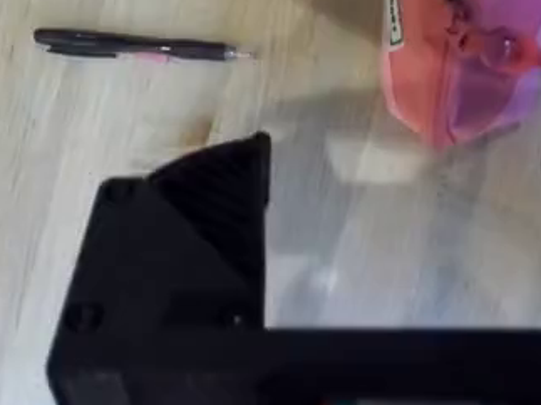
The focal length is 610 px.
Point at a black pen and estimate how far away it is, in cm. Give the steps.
Position in the image: (84, 44)
Edge pixels: (33, 39), (252, 58)
Size in pixels = √((252 − 33)² + (58 − 39)²) = 220 px
Physical size ≈ 14.1 cm
Depth = focal length × physical size ÷ size in pixels = 610 × 14.1 ÷ 220 = 39.1 cm
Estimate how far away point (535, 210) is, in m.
0.330
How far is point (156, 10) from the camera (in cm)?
38.2
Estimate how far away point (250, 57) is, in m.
0.367
